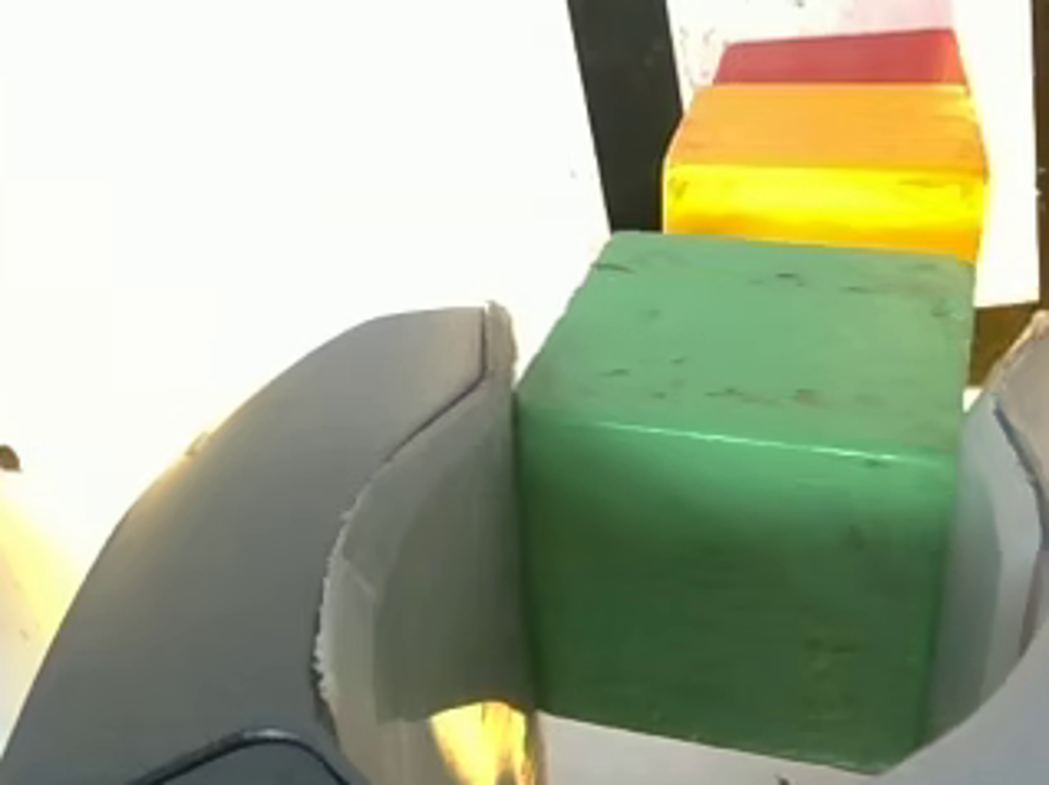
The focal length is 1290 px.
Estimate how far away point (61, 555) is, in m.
0.337
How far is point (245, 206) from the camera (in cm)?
27.3
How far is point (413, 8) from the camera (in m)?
0.244
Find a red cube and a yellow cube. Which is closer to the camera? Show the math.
Red cube: at (842, 64), depth ≈ 20.9 cm
Yellow cube: at (829, 169), depth ≈ 15.9 cm
Comparison: 15.9 < 20.9
Closer to the camera: yellow cube
